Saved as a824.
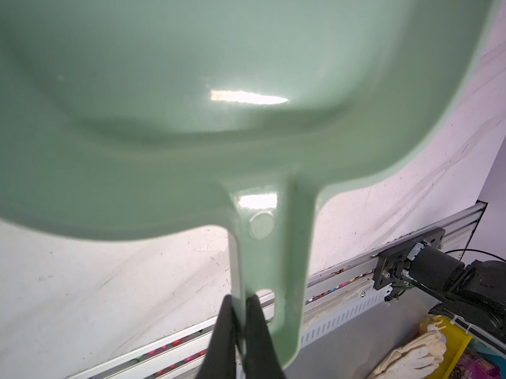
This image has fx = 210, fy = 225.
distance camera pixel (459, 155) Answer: 37.7 centimetres.
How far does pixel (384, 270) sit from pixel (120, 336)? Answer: 37.8 centimetres.
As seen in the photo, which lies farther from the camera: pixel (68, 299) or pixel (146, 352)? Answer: Pixel (146, 352).
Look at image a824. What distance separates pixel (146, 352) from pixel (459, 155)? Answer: 51.5 centimetres.
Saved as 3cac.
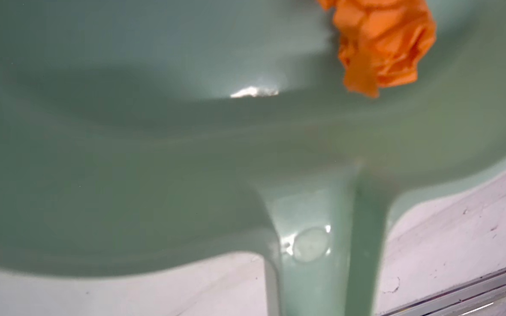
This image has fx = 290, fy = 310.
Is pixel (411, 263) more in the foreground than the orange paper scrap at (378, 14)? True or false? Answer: False.
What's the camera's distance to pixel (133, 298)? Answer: 11.6 centimetres.
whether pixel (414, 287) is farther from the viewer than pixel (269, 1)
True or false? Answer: True.
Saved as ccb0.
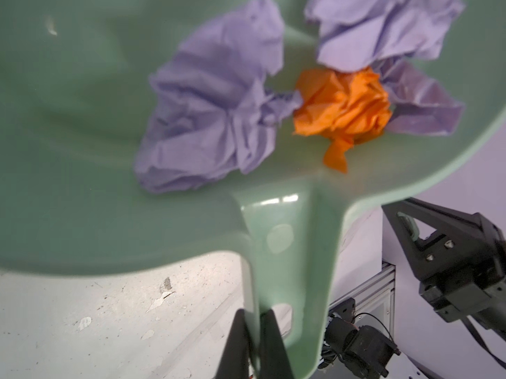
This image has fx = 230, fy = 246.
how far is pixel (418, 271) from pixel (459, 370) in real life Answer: 70.6 centimetres.
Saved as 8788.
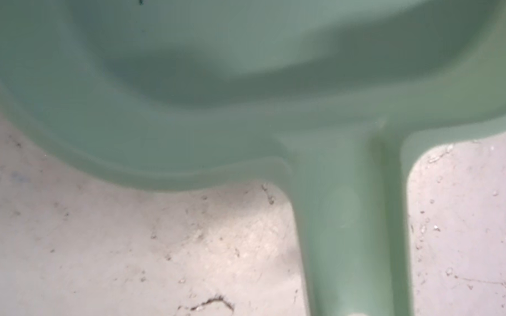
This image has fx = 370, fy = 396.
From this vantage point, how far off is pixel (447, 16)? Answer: 10.2 centimetres.
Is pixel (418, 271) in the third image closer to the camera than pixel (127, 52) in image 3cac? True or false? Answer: False.
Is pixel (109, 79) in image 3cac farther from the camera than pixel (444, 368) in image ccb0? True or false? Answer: False.
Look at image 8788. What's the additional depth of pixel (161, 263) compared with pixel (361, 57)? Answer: 2.4 centimetres.
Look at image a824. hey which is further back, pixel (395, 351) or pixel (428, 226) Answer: Pixel (395, 351).
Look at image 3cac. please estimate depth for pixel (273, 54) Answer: 7.2 centimetres.
